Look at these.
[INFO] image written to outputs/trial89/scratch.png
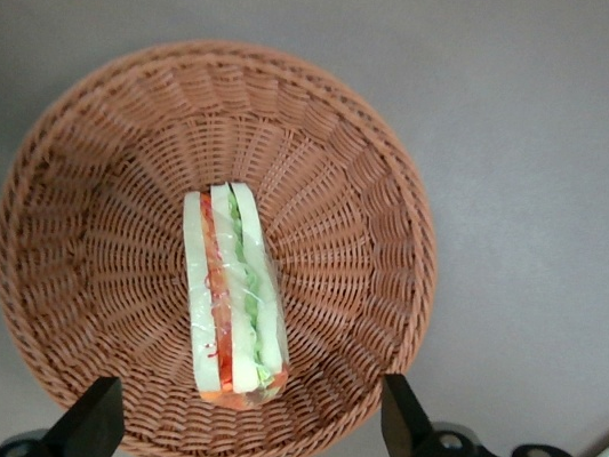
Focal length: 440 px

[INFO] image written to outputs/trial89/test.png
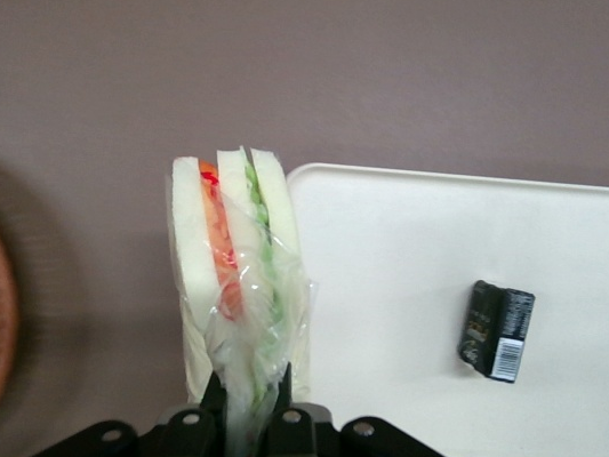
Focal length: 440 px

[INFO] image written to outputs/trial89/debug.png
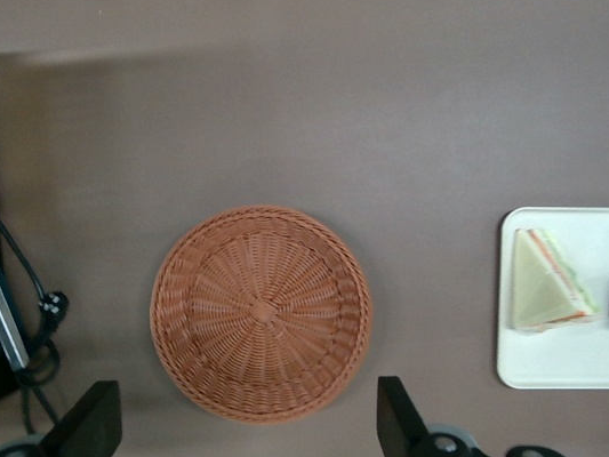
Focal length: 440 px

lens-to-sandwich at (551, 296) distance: 56.9 cm
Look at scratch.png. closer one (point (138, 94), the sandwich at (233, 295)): the sandwich at (233, 295)
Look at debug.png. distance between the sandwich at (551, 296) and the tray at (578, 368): 16.4 cm
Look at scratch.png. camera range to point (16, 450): 10.2 cm
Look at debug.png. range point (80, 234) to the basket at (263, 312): 28.6 cm
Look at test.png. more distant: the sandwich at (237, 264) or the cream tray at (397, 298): the cream tray
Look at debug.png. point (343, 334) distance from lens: 61.3 cm
